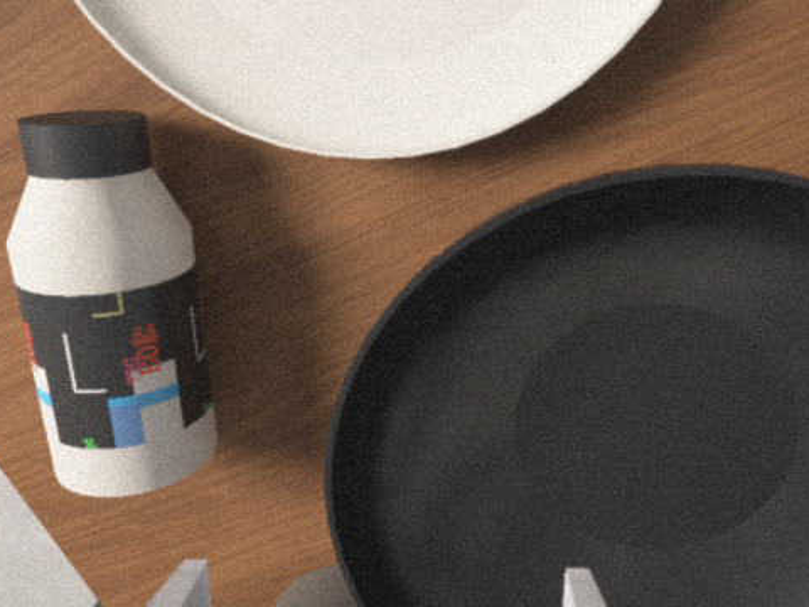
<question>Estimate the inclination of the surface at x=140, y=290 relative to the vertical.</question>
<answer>41°</answer>
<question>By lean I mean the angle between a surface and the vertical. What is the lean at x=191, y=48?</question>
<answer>67°</answer>
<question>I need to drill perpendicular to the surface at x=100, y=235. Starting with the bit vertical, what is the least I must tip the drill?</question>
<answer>39°</answer>
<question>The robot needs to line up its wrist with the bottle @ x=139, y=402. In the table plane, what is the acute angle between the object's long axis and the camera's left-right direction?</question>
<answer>89°</answer>
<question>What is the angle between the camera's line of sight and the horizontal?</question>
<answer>66°</answer>
